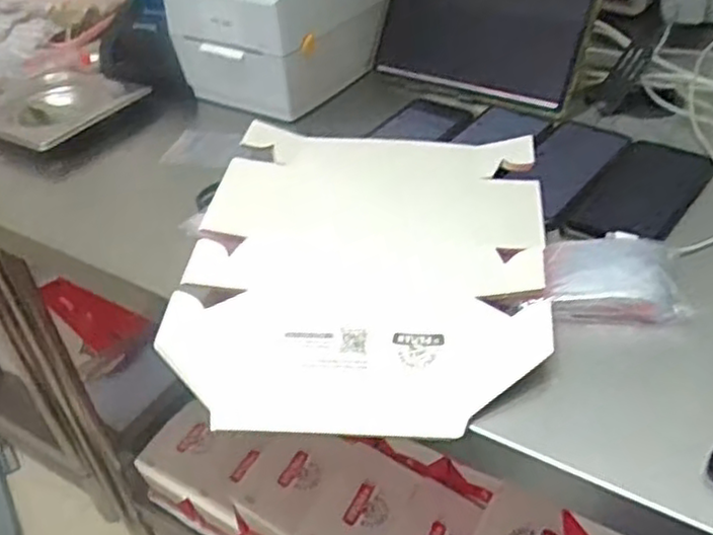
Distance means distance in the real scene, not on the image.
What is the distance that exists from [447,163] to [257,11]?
0.249m

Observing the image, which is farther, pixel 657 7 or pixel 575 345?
pixel 657 7

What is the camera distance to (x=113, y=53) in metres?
0.903

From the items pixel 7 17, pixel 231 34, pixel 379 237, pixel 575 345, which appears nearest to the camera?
pixel 575 345

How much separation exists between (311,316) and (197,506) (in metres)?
0.675

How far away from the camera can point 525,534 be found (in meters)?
0.808

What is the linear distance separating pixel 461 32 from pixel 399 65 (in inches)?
3.35

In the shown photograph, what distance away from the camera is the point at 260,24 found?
0.747m

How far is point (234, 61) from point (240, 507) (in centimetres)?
59.1

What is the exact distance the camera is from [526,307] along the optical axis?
521mm

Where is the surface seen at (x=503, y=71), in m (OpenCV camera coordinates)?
(0.163, -0.217, 0.807)

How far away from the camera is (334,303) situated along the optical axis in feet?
1.825

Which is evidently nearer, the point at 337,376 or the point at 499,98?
the point at 337,376

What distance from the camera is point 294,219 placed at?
633 mm

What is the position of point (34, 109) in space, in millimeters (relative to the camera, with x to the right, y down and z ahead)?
(-377, -185, 866)

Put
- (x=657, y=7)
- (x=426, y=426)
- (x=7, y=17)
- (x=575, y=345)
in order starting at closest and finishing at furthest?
(x=426, y=426) < (x=575, y=345) < (x=657, y=7) < (x=7, y=17)

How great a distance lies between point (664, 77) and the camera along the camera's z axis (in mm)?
769

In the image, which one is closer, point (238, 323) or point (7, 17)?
point (238, 323)

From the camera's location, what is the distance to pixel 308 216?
638 mm

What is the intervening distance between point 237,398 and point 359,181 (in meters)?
0.253

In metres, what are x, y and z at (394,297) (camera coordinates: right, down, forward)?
(0.029, 0.023, 0.559)

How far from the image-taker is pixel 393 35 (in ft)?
2.857

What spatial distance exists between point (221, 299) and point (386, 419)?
166 millimetres
